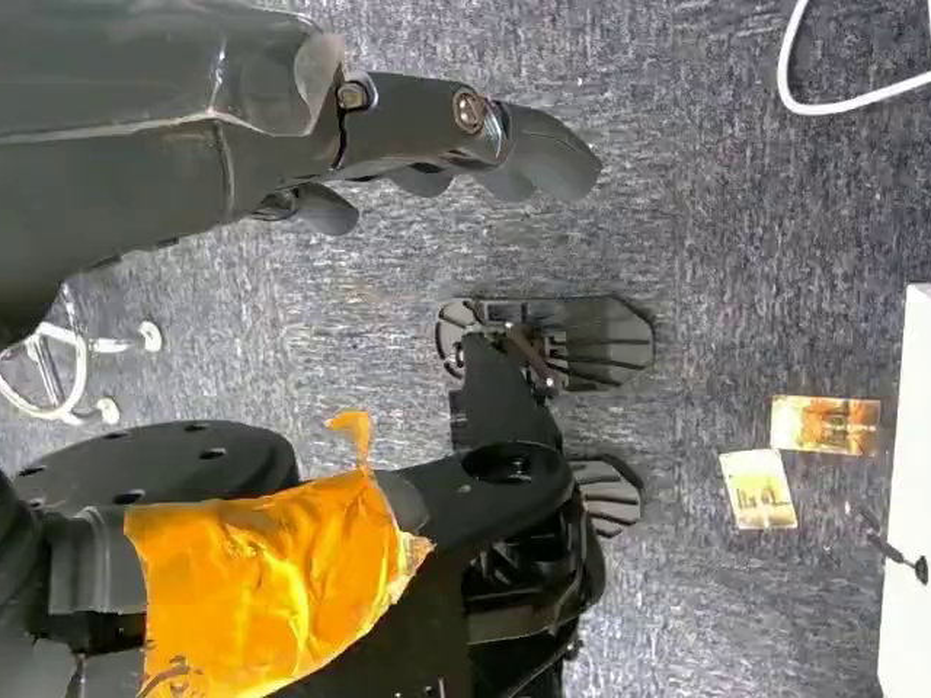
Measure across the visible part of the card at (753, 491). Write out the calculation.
Physical size ≈ 5.6 cm
Edge pixels: (731, 498), (787, 483)
Apparent size = sqrt((787 - 731)^2 + (498 - 483)^2) = 58 px
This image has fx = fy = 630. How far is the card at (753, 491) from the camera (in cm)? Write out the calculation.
Depth = focal length * physical size / apparent size = 630 * 5.6 / 58 = 60.8 cm
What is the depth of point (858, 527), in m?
0.61
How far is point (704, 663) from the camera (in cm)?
73.4
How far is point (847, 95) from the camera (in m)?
0.51
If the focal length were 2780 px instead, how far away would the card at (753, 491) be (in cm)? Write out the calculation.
Depth = focal length * physical size / apparent size = 2780 * 5.6 / 58 = 268.4 cm
